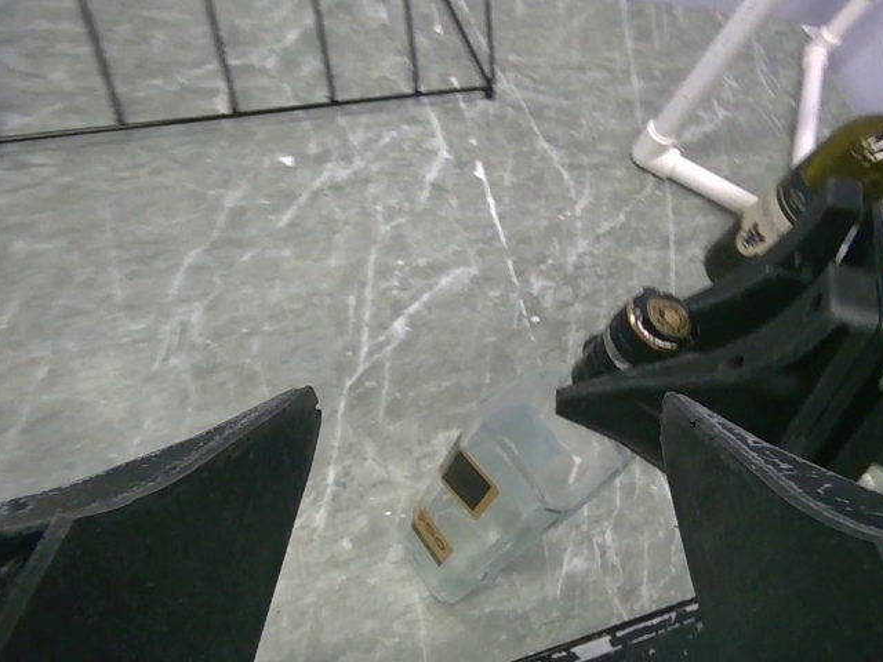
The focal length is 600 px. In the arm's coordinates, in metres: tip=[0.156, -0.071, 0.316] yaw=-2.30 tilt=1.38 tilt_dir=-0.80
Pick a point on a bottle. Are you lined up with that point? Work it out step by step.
Bottle: pixel (868, 152)
Where the gripper would land if lowered straight down: (359, 555)
Gap right in the image ≈ 0.327 m
Gap up in the image ≈ 0.283 m
Image right, in the arm's axes = (cos(yaw), sin(yaw)) = (cos(-2.30), sin(-2.30)) = (-0.666, -0.746)
Image up, in the arm's axes = (-sin(yaw), cos(yaw)) = (0.746, -0.666)
Move = gap right × image right + gap up × image up = 0.327 × (-0.666, -0.746) + 0.283 × (0.746, -0.666) = (-0.007, -0.432) m
Target = tip + move = (0.156, -0.071) + (-0.007, -0.432) = (0.149, -0.503) m
Distance to move = √((-0.007)² + (-0.432)²) = 0.432 m
Lined up (within 0.02 m)? 0.432 ≥ 0.02, so no
